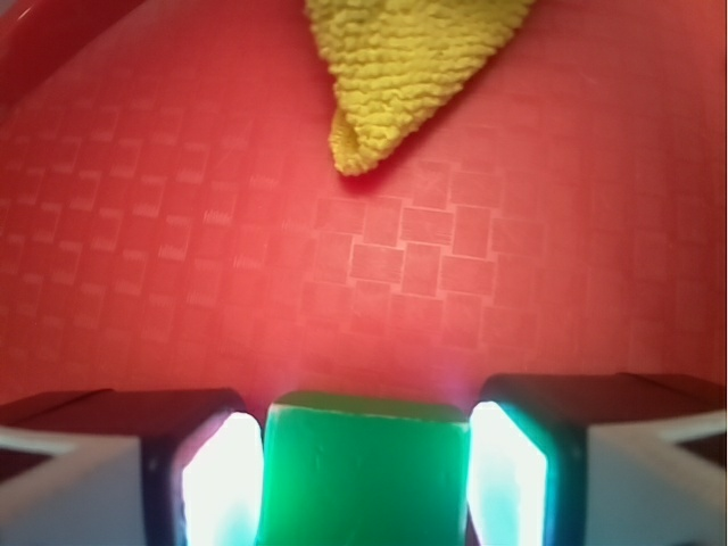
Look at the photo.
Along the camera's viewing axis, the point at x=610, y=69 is 0.078m out.
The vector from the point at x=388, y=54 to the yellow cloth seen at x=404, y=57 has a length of 0.003m.
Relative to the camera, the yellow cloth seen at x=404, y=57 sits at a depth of 0.072m.
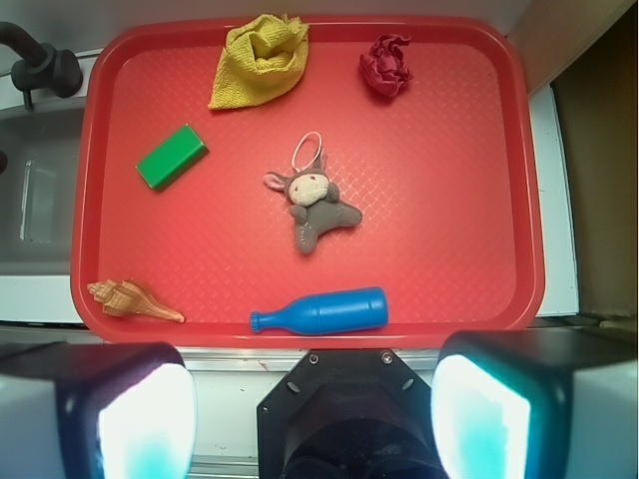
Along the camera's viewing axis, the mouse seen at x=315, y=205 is 0.268m out.
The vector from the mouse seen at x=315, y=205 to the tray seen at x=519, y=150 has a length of 0.196m.
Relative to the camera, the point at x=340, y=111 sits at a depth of 0.305m.
